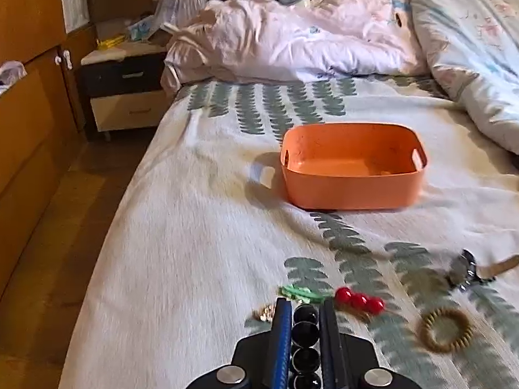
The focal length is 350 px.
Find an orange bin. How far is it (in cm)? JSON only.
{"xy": [333, 164], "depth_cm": 56.0}
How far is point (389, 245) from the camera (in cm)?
41.2
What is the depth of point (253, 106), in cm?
72.2
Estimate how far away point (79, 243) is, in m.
0.981
